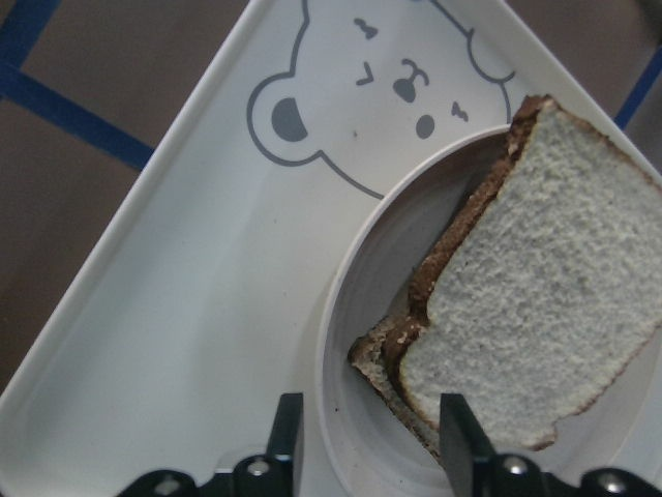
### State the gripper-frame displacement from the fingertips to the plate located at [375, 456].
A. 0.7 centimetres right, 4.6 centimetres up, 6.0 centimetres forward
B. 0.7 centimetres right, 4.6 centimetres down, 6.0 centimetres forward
B

